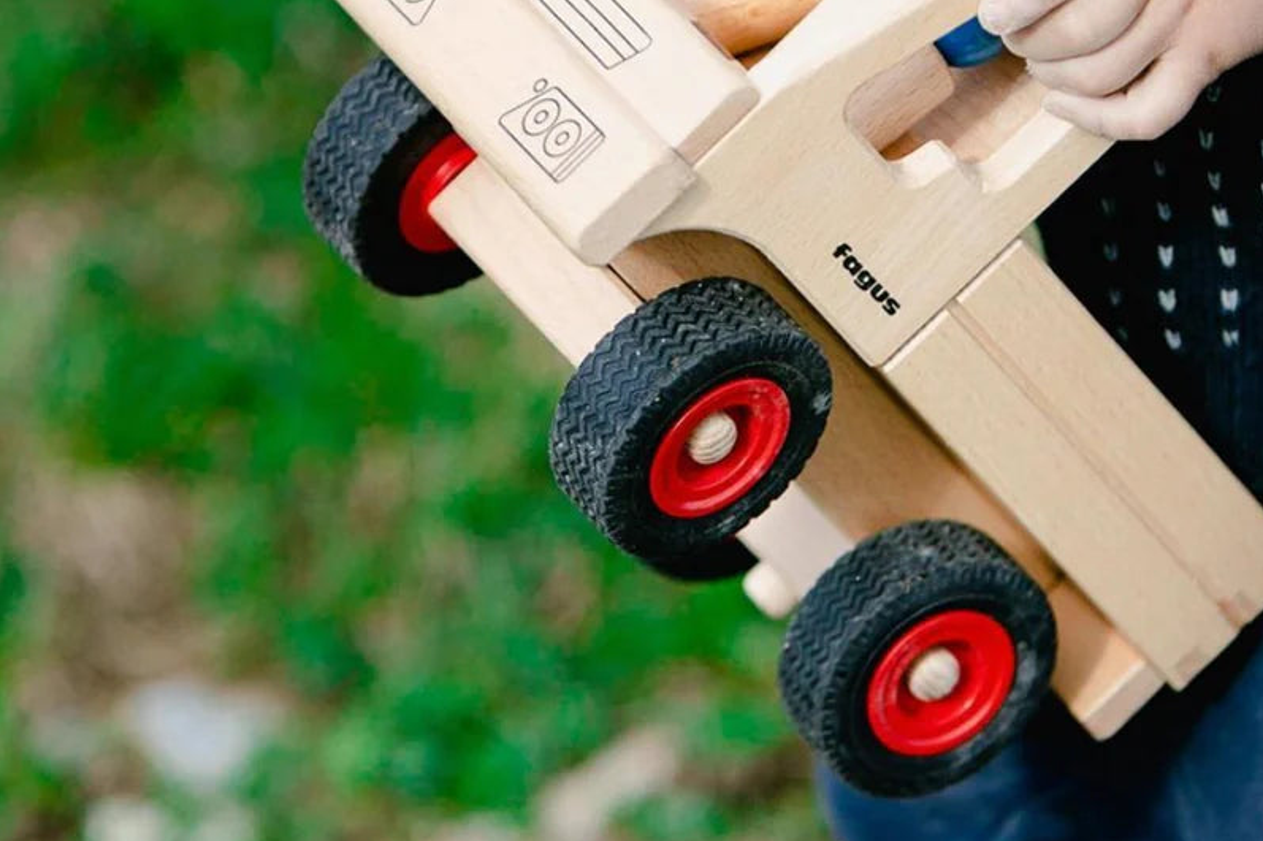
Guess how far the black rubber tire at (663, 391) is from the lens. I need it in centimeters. About 68.5 centimeters.
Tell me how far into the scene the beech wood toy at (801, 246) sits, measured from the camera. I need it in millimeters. It's about 713 millimeters away.
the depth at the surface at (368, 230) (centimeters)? It's 76.6 centimeters away.
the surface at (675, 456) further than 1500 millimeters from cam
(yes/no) No
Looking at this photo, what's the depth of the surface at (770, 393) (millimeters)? About 706 millimeters.
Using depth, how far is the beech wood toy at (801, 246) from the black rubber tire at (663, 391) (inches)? 1.9 inches or so.
